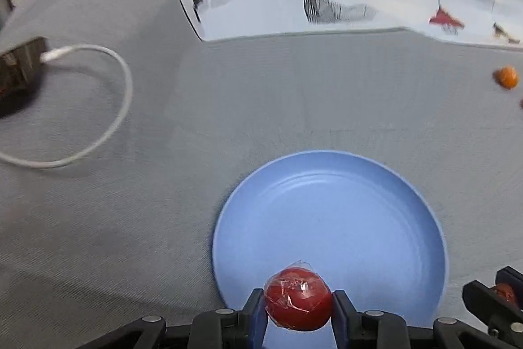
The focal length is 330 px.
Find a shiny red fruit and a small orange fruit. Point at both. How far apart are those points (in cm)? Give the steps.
Shiny red fruit: at (299, 301), depth ≈ 13.2 cm
Small orange fruit: at (506, 76), depth ≈ 42.6 cm
Gap in the image plane ≈ 41.8 cm
Depth gap = 42.6 − 13.2 = 29.4 cm
Straight-line distance = √(gap in the image plane² + depth gap²) = √(41.8² + 29.4²) = 51.1 cm
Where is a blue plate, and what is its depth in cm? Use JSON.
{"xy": [342, 214], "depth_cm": 30.3}
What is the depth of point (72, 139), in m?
0.17
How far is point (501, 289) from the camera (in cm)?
16.2
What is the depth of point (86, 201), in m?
0.18
